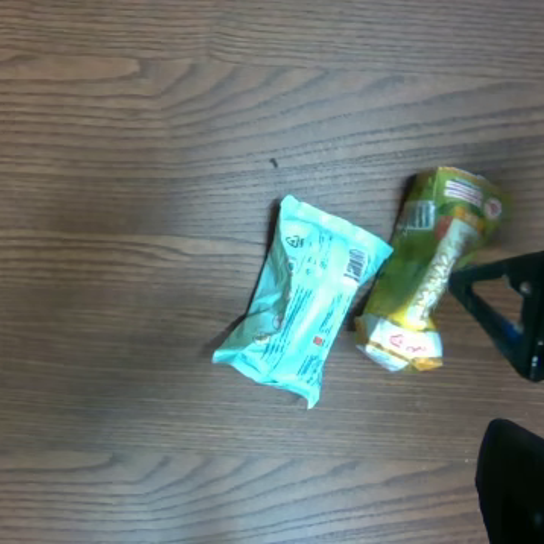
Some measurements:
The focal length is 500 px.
Input: Is the gap between the fingertips and the barcode at (356, 256) smaller than 49 centimetres? True or false?
Output: true
